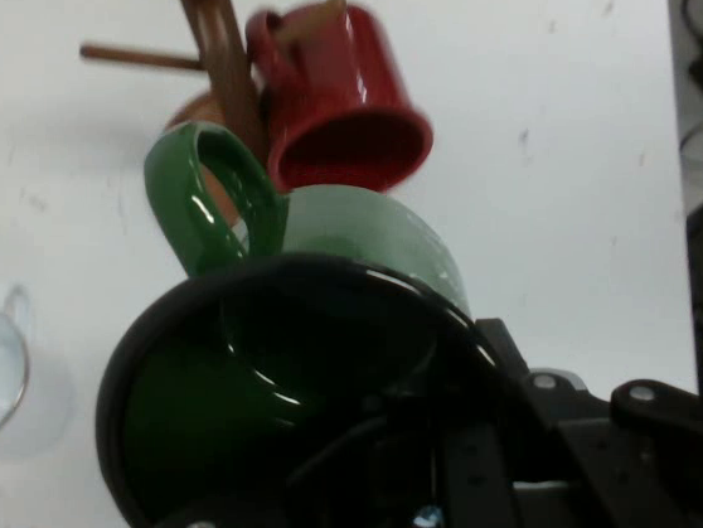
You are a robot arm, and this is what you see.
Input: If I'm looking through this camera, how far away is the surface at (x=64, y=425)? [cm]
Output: 47.8
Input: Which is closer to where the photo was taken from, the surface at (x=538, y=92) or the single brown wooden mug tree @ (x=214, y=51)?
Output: single brown wooden mug tree @ (x=214, y=51)
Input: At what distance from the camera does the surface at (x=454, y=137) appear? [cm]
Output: 54.2
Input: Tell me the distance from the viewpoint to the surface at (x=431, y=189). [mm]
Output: 529
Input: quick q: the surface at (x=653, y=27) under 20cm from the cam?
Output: No
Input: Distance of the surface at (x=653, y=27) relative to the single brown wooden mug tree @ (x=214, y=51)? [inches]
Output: 13.9
